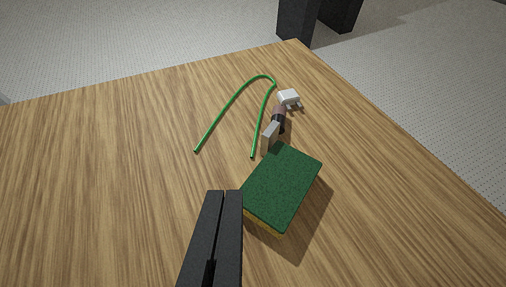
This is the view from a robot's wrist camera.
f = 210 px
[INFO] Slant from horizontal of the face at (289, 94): 0°
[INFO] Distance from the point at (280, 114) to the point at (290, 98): 5.5 cm
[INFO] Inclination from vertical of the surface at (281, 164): 90°
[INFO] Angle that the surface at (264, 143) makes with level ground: 90°
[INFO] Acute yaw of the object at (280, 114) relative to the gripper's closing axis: 79°
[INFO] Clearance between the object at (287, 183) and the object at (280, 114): 3.4 cm
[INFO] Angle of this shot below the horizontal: 53°
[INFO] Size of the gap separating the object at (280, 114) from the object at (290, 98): 0.6 cm
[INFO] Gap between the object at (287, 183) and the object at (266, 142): 0.5 cm
